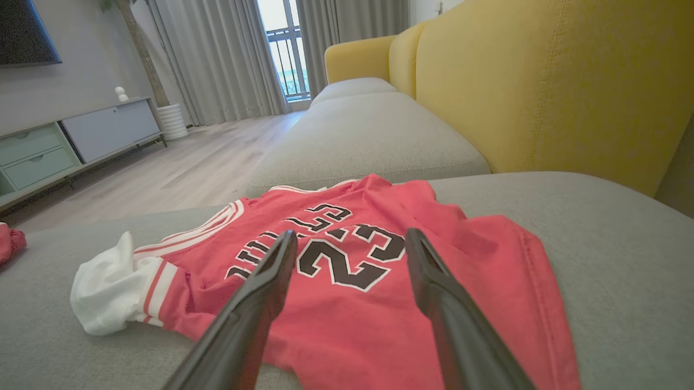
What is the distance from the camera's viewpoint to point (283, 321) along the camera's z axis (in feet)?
0.63

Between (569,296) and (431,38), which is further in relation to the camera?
(431,38)

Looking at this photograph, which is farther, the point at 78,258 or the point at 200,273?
the point at 78,258

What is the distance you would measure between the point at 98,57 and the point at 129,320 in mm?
3430

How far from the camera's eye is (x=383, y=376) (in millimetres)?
159

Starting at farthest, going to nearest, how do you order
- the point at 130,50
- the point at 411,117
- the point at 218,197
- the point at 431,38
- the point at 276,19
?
the point at 276,19
the point at 130,50
the point at 218,197
the point at 431,38
the point at 411,117

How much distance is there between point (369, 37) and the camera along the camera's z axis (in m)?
3.08

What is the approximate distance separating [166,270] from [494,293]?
0.26 m

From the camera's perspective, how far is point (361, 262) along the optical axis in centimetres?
24.0

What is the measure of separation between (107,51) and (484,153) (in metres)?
3.52

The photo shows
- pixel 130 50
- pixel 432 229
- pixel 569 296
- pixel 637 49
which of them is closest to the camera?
pixel 569 296

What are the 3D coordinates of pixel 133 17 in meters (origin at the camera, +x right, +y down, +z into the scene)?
(-2.102, -1.960, 2.486)

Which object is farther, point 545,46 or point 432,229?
point 545,46

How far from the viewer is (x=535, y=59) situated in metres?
0.44

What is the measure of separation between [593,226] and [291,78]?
12.609 ft

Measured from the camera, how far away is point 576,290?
196 mm

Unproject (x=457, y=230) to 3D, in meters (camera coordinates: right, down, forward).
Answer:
(0.098, 0.012, 0.237)

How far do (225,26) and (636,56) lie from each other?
12.644 feet

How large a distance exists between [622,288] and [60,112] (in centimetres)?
324.3

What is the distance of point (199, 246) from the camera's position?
0.29 meters

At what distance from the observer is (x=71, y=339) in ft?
0.69

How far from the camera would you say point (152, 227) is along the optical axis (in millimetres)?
382

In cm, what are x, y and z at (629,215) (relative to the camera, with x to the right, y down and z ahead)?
(30.3, -0.1, 27.4)
